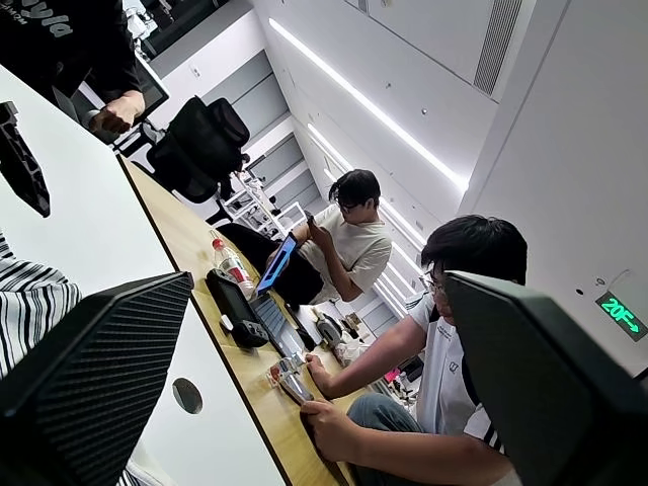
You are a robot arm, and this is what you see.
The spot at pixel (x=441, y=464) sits 23 in from the camera.
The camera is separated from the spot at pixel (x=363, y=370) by 37 in.
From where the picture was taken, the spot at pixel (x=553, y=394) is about 2 in away.
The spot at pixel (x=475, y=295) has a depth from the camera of 3 in.
